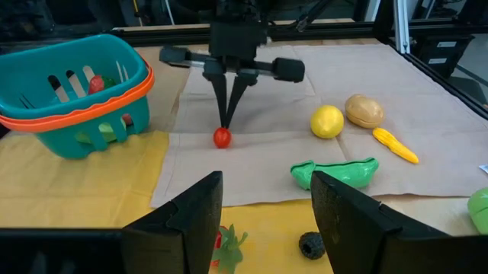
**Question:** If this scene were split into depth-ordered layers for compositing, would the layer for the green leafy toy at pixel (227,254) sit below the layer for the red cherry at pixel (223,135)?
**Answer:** no

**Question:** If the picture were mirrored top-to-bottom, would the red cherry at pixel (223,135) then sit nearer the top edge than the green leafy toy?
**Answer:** no

